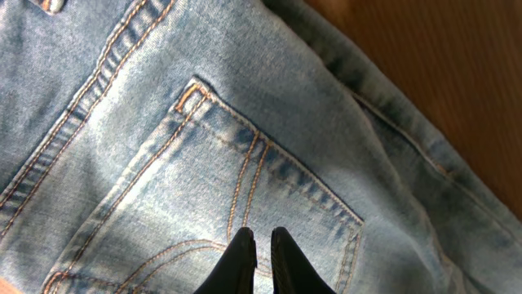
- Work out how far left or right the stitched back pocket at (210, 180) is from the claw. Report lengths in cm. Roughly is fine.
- 2 cm to the left
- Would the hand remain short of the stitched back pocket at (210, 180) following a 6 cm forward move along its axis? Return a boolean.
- false
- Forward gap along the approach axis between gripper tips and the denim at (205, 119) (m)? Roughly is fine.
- 0.03 m
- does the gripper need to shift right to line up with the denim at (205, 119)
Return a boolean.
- false
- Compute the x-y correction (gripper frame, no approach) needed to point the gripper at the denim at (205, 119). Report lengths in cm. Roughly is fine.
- 2 cm to the left and 4 cm up
